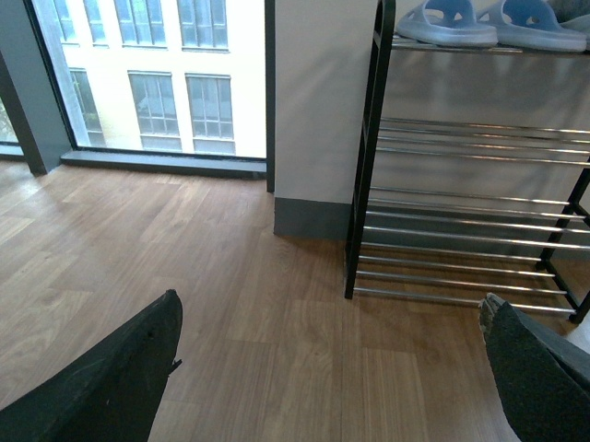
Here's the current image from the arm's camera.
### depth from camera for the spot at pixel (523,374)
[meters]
0.080 m

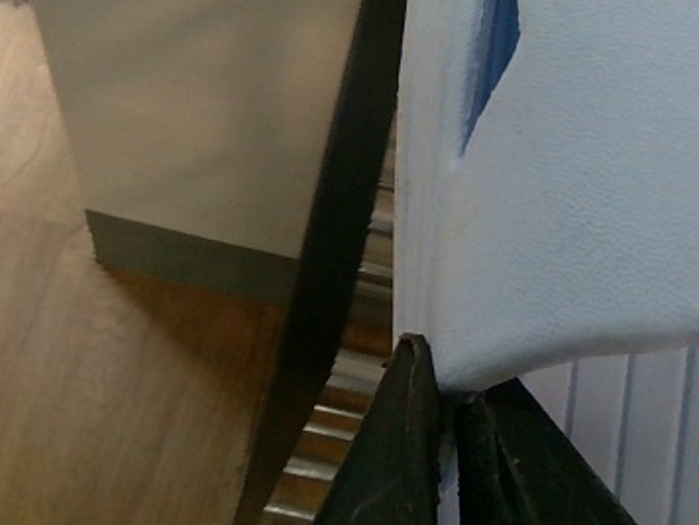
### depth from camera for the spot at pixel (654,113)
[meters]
0.070 m

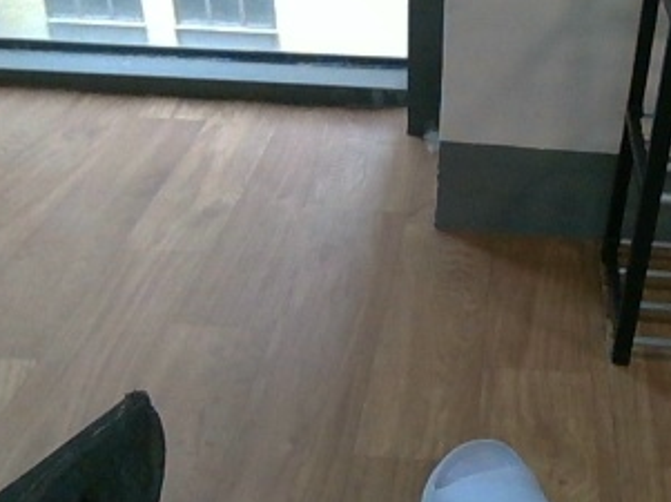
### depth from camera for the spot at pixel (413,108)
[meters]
1.240 m

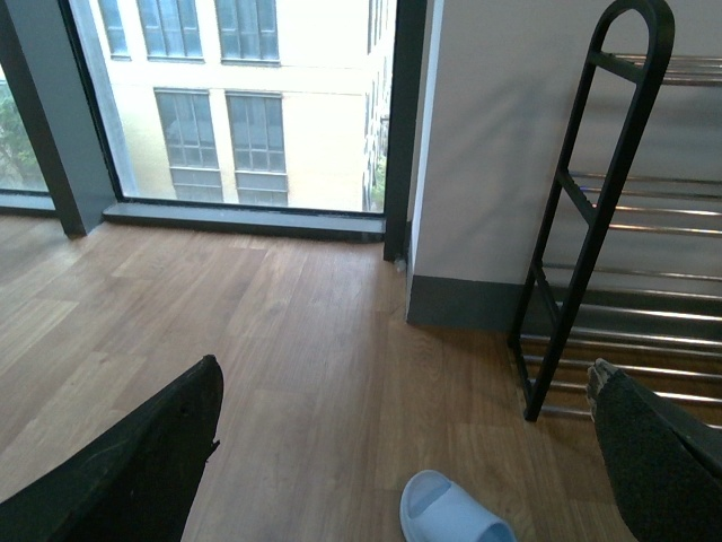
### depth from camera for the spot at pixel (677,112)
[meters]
0.155 m

